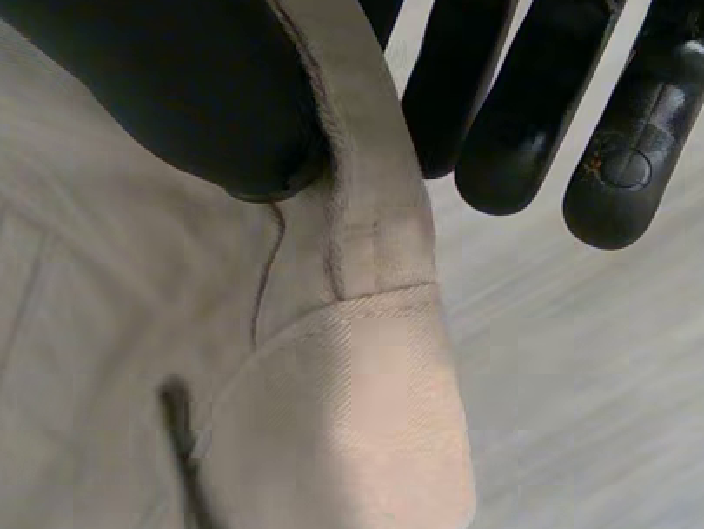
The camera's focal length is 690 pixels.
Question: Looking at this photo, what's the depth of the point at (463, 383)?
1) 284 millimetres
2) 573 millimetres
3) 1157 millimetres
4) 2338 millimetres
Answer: 2

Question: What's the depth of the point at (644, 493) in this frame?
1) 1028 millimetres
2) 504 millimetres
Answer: 2

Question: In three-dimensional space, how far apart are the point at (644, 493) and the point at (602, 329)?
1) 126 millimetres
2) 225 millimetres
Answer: 1

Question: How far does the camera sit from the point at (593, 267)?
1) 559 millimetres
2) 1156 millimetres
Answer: 1

